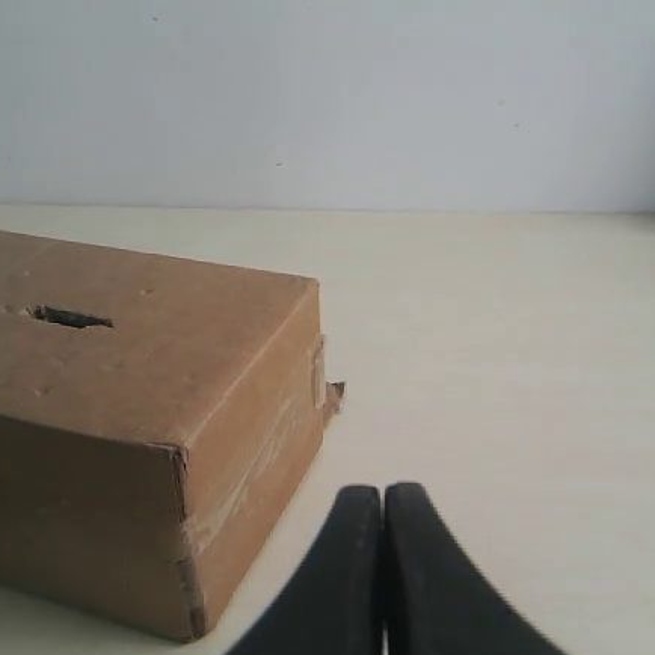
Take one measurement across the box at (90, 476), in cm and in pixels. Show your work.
Physical size ≈ 16.6 cm
Endpoints: (71, 604), (125, 250)
Size in pixels = √((125 − 71)² + (604 − 250)²) = 358 px
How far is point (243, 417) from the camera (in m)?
0.295
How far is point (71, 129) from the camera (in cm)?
66.3
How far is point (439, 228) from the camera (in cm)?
64.9
